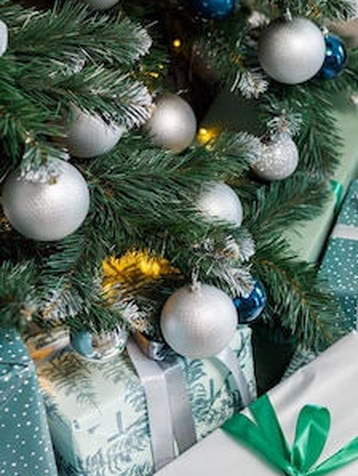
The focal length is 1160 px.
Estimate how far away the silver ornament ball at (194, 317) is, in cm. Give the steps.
Edges: (159, 322), (238, 322)
Actual span ≈ 8.5 cm
Apparent span = 238 − 159 = 79 px
Distance = focal length × actual span ÷ apparent span = 1160 × 8.5 ÷ 79 = 124.8 cm
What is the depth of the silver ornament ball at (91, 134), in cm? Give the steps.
Edges: (71, 115), (124, 134)
Actual span ≈ 5.9 cm
Apparent span = √((124 − 71)² + (134 − 115)²) = 56 px
Distance = focal length × actual span ÷ apparent span = 1160 × 5.9 ÷ 56 = 122.2 cm
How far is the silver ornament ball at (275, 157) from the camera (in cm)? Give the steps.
Edges: (279, 133), (279, 181)
Actual span ≈ 6.2 cm
Apparent span = 181 − 133 = 48 px
Distance = focal length × actual span ÷ apparent span = 1160 × 6.2 ÷ 48 = 149.8 cm
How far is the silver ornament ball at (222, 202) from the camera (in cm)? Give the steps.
Edges: (196, 205), (241, 205)
Actual span ≈ 5.2 cm
Apparent span = 241 − 196 = 45 px
Distance = focal length × actual span ÷ apparent span = 1160 × 5.2 ÷ 45 = 134.0 cm
